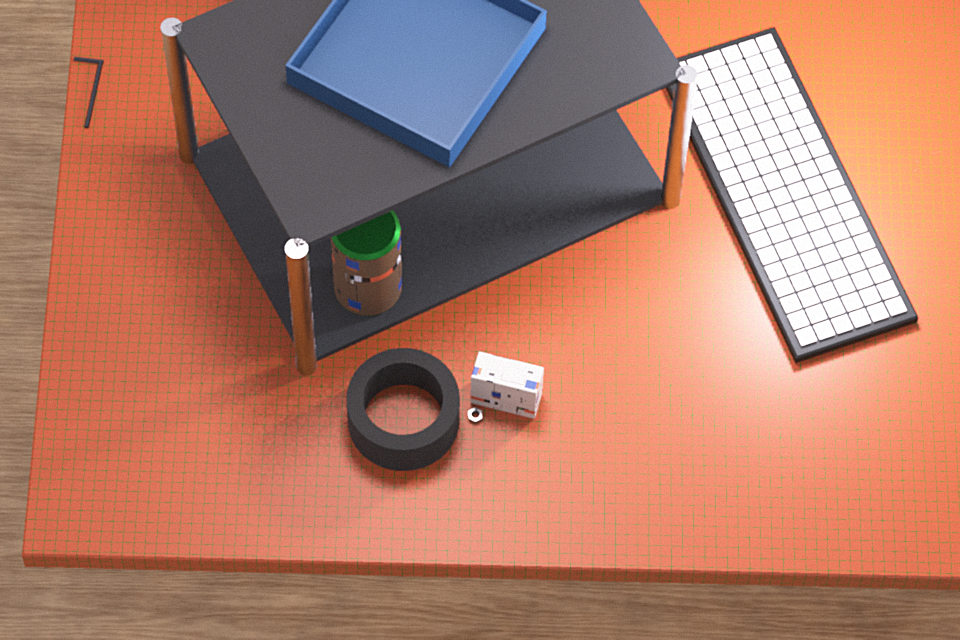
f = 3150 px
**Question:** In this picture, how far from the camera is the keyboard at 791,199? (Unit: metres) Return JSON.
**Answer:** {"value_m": 3.13}

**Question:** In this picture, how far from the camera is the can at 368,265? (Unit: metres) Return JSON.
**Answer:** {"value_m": 2.97}

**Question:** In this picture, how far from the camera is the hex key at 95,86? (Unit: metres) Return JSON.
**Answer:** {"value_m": 3.19}

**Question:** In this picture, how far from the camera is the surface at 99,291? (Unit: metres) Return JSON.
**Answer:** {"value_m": 3.09}

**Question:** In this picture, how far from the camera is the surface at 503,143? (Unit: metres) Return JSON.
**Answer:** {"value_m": 2.89}

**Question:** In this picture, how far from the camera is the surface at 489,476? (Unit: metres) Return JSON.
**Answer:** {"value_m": 3.00}

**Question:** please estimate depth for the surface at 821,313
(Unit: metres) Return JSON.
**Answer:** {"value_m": 3.07}

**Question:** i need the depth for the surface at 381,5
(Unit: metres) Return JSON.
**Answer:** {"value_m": 2.96}

